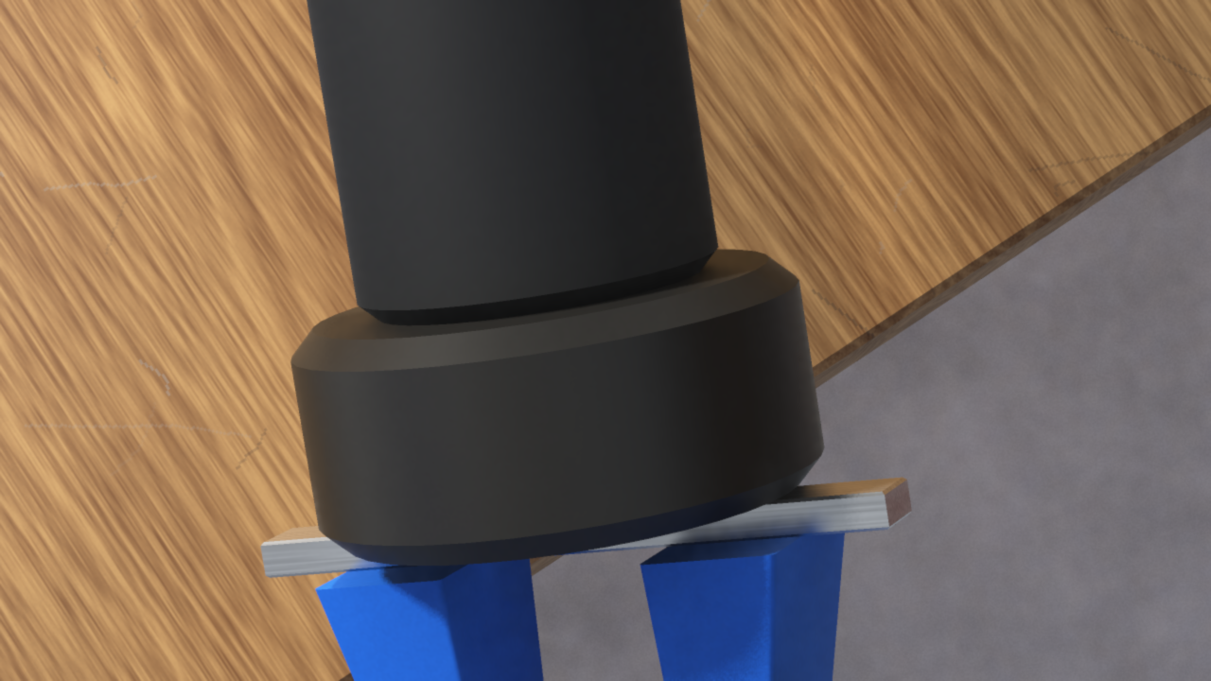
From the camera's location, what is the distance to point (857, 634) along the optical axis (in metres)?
1.661

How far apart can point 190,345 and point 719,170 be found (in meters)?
0.130

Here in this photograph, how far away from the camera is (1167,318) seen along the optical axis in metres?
1.679

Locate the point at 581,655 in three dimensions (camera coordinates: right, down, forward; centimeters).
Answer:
(-1.0, 12.9, 166.1)

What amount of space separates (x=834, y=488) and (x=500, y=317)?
0.059m

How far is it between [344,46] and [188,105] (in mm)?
339

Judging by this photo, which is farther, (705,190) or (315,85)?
(315,85)

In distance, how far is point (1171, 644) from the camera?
1.659m

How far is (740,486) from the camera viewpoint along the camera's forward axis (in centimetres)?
61.5

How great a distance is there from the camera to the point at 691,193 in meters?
0.627

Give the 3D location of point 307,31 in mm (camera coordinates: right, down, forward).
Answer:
(-70, -73, 956)

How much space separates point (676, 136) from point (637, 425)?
0.158ft

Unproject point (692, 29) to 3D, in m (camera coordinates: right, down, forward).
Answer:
(0.020, -0.073, 0.955)

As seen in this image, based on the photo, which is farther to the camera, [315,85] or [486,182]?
[315,85]

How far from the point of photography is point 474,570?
65.0 centimetres

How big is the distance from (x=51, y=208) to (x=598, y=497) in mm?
371

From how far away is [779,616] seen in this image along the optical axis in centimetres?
62.2

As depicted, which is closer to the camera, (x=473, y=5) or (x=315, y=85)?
(x=473, y=5)

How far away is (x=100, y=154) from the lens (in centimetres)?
95.2

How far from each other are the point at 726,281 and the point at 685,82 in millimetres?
33

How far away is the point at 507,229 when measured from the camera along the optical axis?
2.008 ft
